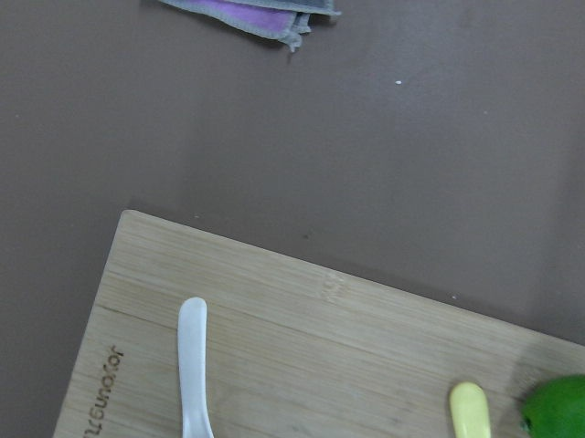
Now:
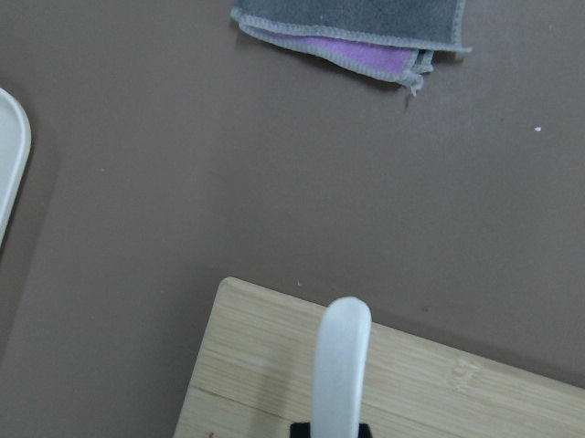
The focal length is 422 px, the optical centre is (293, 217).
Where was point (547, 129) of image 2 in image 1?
[406, 82]
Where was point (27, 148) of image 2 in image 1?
out of view
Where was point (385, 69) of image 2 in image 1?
[268, 29]
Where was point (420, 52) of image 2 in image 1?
[297, 14]
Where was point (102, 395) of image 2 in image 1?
[16, 322]
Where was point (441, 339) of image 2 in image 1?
[318, 262]
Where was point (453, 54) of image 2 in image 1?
[328, 17]
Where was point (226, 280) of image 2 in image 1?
[127, 211]
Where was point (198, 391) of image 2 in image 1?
[102, 308]
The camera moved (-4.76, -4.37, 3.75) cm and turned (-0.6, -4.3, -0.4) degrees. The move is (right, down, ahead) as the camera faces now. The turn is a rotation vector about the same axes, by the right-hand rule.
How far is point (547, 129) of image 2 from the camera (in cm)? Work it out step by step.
In image 1: (406, 82)
Lens distortion: small
Corrected for the turn = (406, 82) rotated by (0.6, 4.3, 0.4) degrees = (442, 75)
Shift in x = 442 - 547 = -105 px
Pixels from centre = 442 - 293 = 149 px
Depth = (focal length * move right - pixels from centre * move ahead) / shift = (422 * (-4.76) - 149 * 3.75) / (-105) = (-2008.72 - 558.75) / (-105) = -2567.47 / (-105) = 24.5 cm
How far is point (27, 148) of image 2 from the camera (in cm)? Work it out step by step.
In image 1: out of view, so can't triangulate
Depth by eye ~ 26.6 cm
